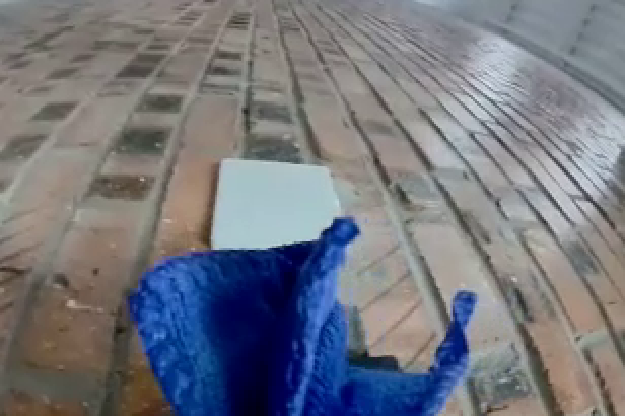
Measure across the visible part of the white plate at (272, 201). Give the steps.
Actual size ≈ 8.9 cm
Opposite edges: (214, 203), (339, 203)
Apparent size = 339 - 214 = 125 px
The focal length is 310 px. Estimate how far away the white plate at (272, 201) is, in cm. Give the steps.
Distance = focal length · actual size / apparent size = 310 · 8.9 / 125 = 22.1 cm
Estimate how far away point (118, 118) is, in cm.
27.1
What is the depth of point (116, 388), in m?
0.123
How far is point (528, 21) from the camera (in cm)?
317.5
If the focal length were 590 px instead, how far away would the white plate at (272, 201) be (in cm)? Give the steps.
Distance = focal length · actual size / apparent size = 590 · 8.9 / 125 = 42.0 cm
